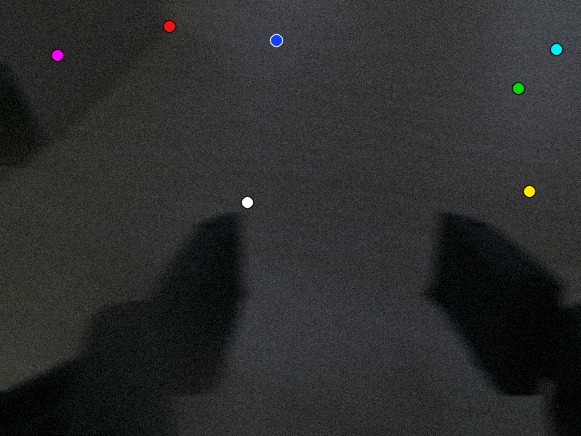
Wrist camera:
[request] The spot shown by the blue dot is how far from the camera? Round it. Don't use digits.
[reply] twenty-six centimetres
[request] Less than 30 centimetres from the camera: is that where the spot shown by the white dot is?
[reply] yes
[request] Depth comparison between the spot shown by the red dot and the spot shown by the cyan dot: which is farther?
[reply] the spot shown by the red dot
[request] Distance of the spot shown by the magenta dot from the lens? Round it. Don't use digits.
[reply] twenty-two centimetres
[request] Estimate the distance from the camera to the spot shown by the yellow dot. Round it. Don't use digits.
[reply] seventeen centimetres
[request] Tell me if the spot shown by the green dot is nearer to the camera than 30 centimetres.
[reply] yes
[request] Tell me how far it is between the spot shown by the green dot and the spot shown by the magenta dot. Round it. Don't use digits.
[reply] twenty-five centimetres
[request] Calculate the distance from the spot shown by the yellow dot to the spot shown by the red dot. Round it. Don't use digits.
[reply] twenty-six centimetres
